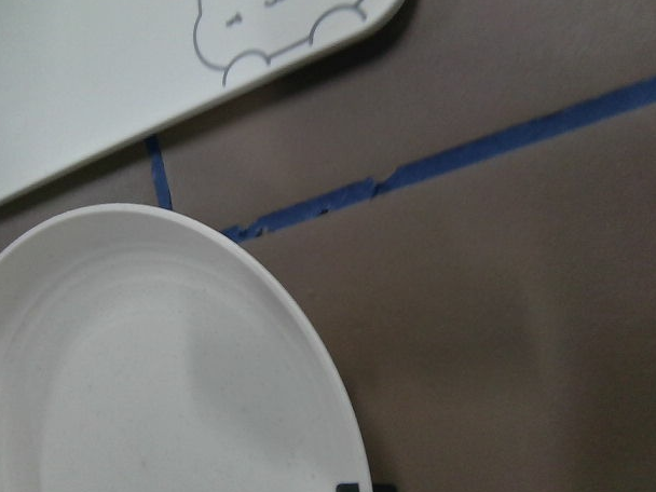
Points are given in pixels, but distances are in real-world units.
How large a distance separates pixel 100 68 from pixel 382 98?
19.4cm

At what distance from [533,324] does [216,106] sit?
195 mm

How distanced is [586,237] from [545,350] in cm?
4.7

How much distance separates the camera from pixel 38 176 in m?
0.329

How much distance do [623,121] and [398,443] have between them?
163mm

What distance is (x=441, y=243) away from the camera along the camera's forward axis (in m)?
0.219

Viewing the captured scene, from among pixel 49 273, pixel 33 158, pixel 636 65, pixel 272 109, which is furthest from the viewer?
pixel 33 158

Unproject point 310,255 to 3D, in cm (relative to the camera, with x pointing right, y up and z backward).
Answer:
(-0.9, -0.5, -24.8)

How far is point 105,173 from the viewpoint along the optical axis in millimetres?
313

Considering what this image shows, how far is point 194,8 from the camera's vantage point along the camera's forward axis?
28.1 centimetres

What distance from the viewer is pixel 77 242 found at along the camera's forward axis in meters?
0.202

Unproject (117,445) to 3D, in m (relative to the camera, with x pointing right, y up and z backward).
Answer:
(-0.093, -0.088, -0.218)

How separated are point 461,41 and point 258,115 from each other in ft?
0.350

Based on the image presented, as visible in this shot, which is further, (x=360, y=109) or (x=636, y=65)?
(x=360, y=109)

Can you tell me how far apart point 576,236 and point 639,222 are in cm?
2.2

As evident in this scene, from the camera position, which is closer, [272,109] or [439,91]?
[439,91]

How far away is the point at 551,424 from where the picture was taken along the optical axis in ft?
0.654

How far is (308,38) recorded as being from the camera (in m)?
0.247

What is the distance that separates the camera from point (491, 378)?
8.25 inches

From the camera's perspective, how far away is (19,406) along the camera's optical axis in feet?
0.766

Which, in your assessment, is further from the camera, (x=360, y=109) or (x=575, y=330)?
(x=360, y=109)

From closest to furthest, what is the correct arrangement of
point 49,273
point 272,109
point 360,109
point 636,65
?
point 636,65 < point 49,273 < point 360,109 < point 272,109

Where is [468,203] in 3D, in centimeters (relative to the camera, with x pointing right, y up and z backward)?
(6.0, 1.8, -21.4)
